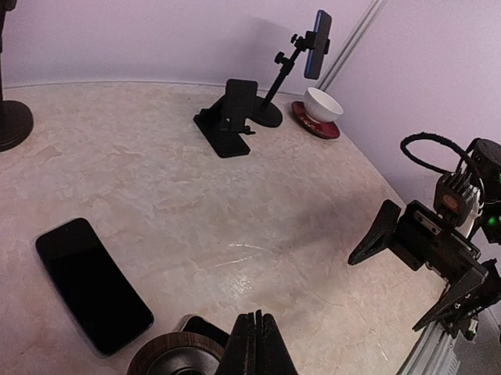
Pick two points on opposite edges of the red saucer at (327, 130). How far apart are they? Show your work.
Real size ≈ 14.7 cm
Edges: (292, 108), (338, 137)
Apparent size = √((338 - 292)² + (137 - 108)²) = 54 px
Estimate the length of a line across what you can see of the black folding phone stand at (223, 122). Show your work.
Real size ≈ 12.5 cm
Edges: (222, 157), (226, 84)
Apparent size = √((226 - 222)² + (157 - 84)²) = 73 px
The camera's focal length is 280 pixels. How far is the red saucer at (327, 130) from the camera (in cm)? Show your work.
Distance = focal length · real size / apparent size = 280 · 14.7 / 54 = 76.2 cm
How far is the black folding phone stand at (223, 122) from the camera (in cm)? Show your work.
Distance = focal length · real size / apparent size = 280 · 12.5 / 73 = 47.9 cm
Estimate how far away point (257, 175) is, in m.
0.48
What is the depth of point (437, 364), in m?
0.35
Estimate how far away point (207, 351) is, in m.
0.19
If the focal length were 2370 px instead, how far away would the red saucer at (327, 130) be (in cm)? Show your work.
Distance = focal length · real size / apparent size = 2370 · 14.7 / 54 = 645.2 cm
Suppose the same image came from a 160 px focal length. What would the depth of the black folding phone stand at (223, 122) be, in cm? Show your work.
Distance = focal length · real size / apparent size = 160 · 12.5 / 73 = 27.4 cm
